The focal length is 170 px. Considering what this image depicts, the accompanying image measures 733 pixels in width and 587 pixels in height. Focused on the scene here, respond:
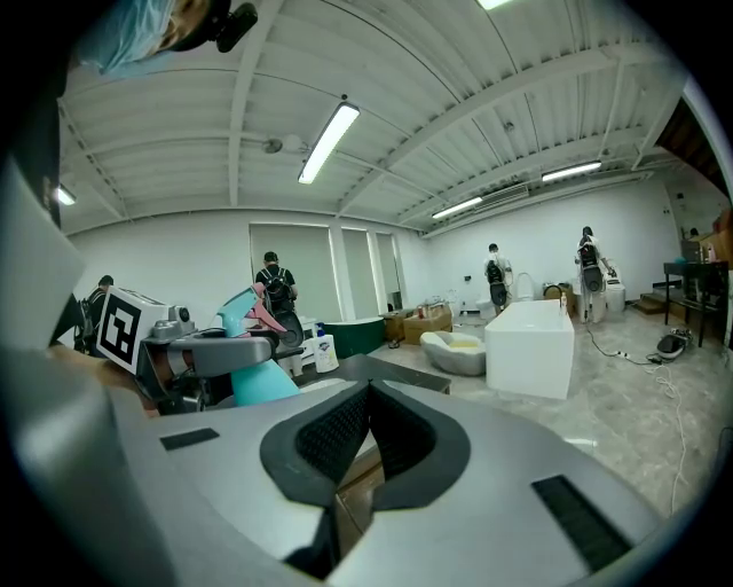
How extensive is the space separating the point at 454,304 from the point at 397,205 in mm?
2997

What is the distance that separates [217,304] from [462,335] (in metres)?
3.674

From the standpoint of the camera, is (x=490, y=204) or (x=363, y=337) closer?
(x=363, y=337)

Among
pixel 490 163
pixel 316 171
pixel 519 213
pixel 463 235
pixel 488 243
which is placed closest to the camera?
pixel 316 171

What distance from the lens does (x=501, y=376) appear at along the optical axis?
4.078 feet

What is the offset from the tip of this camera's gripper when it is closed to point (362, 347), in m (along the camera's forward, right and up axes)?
(2.807, -0.105, -0.875)

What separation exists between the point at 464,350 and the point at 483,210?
3734 millimetres

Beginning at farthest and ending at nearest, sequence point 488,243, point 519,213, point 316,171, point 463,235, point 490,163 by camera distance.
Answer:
point 463,235
point 488,243
point 519,213
point 490,163
point 316,171

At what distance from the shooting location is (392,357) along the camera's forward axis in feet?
8.686

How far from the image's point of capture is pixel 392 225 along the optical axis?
14.820 feet

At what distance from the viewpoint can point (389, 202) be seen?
3.522 meters

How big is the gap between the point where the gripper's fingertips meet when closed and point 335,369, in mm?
640

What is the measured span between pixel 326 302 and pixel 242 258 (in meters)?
1.704

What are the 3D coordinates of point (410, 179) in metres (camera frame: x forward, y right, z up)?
(2.743, 0.748, 2.065)

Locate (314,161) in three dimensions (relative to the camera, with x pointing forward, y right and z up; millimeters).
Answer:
(1596, -604, 1473)

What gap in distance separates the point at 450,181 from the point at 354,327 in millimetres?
3299

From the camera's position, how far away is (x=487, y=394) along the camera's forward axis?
123.3 cm

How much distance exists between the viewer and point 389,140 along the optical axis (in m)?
1.798

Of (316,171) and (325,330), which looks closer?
(316,171)

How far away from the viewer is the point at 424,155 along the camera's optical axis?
2118mm

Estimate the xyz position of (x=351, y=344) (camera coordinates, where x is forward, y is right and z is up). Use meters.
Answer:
(2.759, -0.293, -0.823)

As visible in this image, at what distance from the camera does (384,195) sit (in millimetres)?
3219

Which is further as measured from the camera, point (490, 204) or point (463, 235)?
point (463, 235)

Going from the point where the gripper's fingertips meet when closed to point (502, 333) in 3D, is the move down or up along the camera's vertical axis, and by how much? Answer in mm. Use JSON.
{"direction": "down", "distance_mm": 274}

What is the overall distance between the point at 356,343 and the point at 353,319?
786 millimetres

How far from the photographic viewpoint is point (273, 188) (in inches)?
90.42

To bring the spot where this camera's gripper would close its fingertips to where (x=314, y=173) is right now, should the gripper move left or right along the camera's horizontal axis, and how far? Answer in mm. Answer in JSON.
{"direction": "left", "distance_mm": 654}
